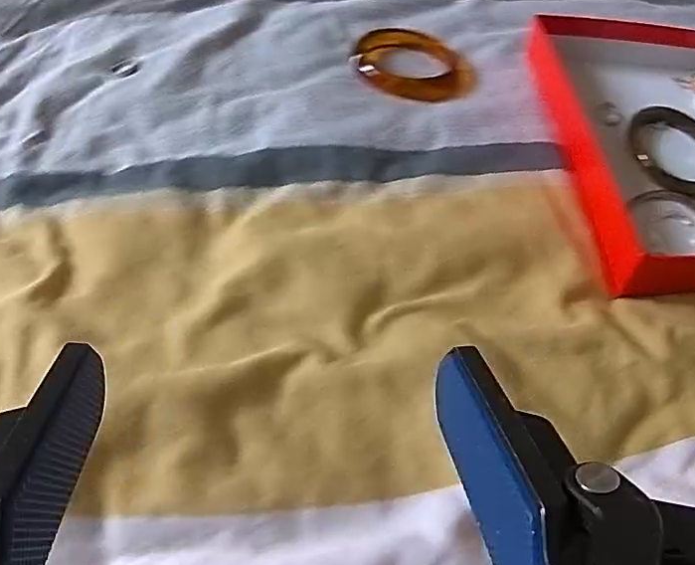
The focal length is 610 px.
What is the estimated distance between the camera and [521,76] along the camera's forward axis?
0.41 metres

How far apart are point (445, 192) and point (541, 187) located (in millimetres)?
58

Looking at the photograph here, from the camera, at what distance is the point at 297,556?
0.21m

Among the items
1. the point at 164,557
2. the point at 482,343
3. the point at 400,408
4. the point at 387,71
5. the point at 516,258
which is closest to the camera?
the point at 164,557

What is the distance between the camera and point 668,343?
0.28 m

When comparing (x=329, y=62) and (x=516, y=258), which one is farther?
(x=329, y=62)

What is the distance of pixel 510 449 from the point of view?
0.09 meters

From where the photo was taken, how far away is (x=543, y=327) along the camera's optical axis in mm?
279

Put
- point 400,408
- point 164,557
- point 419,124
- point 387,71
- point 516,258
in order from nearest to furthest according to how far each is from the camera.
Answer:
point 164,557 < point 400,408 < point 516,258 < point 419,124 < point 387,71

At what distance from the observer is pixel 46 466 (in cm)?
7.9

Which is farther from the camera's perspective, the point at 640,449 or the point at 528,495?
the point at 640,449

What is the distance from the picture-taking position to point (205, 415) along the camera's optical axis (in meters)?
0.23

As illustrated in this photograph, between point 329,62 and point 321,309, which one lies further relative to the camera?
point 329,62

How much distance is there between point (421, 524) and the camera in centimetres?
22.2

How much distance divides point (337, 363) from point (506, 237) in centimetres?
11.7

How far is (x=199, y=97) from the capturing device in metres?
0.37

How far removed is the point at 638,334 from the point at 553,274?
2.15 inches

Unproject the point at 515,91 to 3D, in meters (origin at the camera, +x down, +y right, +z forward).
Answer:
(-0.127, 0.118, 0.395)

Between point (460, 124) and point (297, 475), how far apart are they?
9.45 inches

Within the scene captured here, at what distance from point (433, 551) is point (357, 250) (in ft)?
0.48

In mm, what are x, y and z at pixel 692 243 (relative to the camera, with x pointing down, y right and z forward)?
(-16, 209, 328)

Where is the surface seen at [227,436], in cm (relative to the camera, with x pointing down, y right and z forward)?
(6.1, -4.6, 23.3)

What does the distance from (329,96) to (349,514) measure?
0.844ft
